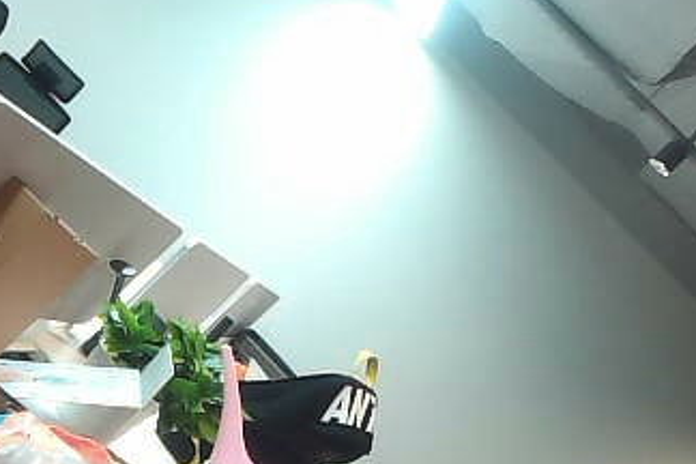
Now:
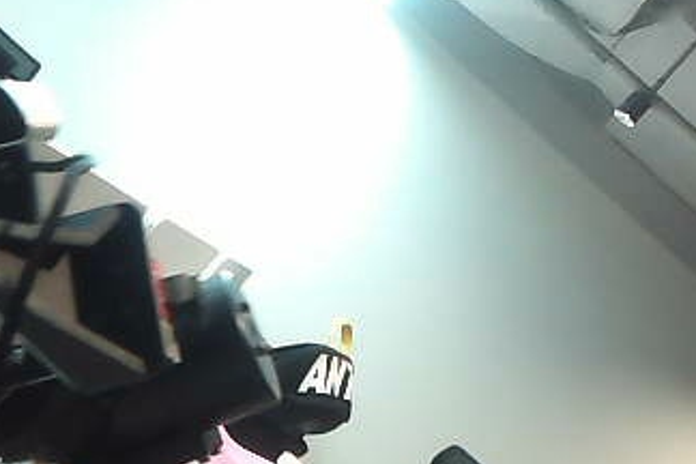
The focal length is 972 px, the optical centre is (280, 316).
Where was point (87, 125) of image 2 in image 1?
[125, 147]
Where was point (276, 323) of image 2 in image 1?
[299, 351]
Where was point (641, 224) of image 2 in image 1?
[670, 273]
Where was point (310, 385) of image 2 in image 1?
[333, 416]
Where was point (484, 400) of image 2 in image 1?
[503, 440]
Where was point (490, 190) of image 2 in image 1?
[521, 230]
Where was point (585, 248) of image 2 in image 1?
[613, 293]
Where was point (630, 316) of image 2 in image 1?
[655, 365]
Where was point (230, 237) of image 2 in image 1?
[259, 262]
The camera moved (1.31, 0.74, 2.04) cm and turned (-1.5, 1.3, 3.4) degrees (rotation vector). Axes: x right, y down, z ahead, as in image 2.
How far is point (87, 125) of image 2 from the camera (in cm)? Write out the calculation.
Match in image 1: (125, 147)
Lens distortion: small
Corrected for the turn = (125, 147) rotated by (1.5, -1.3, -3.4) degrees = (91, 130)
Parallax in y = 130 - 125 = 5 px, too small to triangulate
Depth by eye ≈ 450.1 cm
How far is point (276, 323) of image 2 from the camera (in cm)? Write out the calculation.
Match in image 1: (299, 351)
Lens distortion: small
Corrected for the turn = (299, 351) rotated by (1.5, -1.3, -3.4) degrees = (278, 325)
Parallax in x = 278 - 276 = 2 px, too small to triangulate
Depth by eye ≈ 460.0 cm
